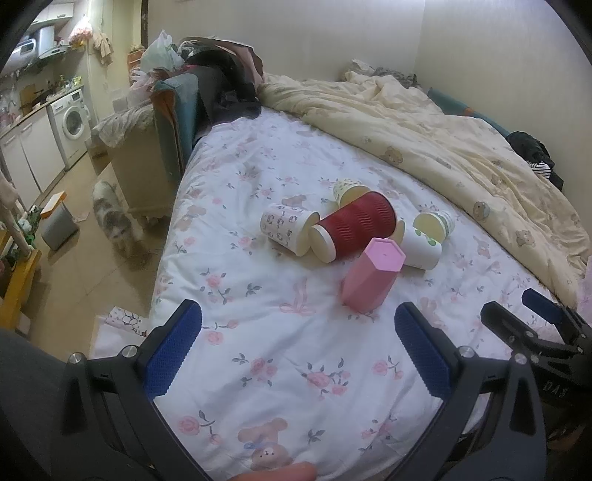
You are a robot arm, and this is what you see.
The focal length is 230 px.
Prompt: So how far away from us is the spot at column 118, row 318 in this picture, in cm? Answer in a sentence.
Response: The camera is separated from the spot at column 118, row 318 by 49.0 cm.

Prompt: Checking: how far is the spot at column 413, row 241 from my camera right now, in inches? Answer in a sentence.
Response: The distance between the lens and the spot at column 413, row 241 is 12.4 in.

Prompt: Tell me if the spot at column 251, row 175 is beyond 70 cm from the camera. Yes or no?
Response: no

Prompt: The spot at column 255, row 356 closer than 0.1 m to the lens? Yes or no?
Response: no

